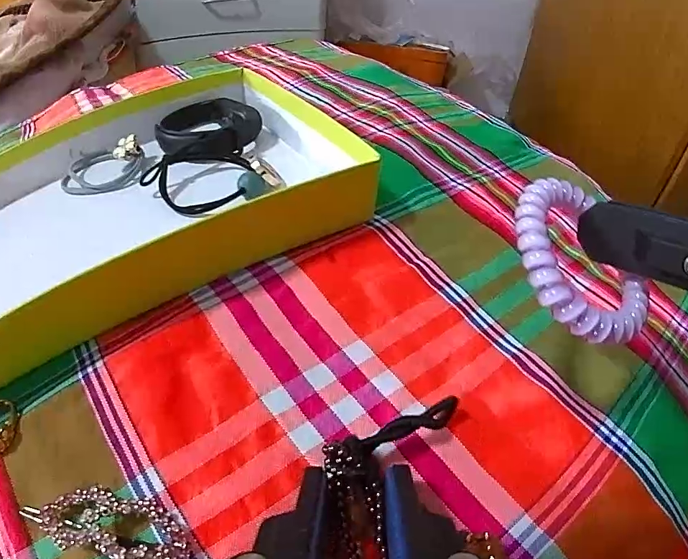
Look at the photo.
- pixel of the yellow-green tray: <110, 281>
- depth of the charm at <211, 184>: 21.9 centimetres
